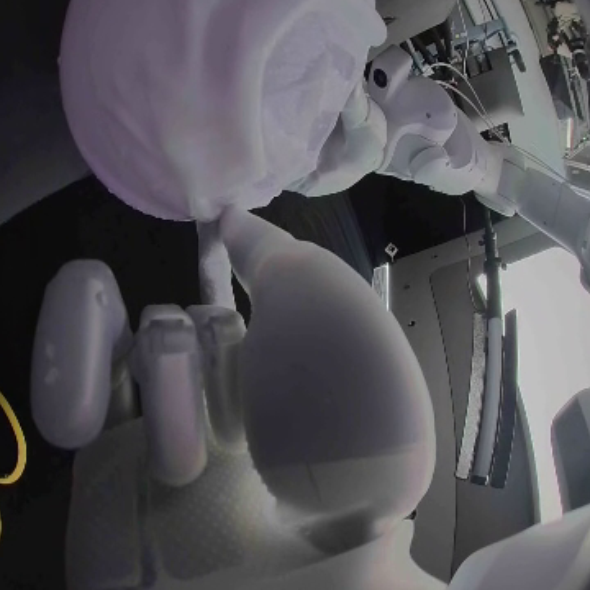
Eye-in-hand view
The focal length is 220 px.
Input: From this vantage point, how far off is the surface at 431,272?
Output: Depth: 2197 millimeters.
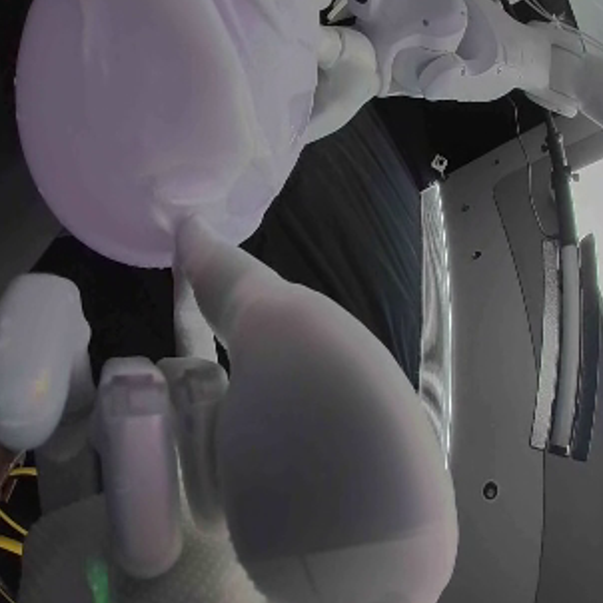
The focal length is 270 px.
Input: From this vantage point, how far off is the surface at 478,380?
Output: Depth: 1361 millimeters.
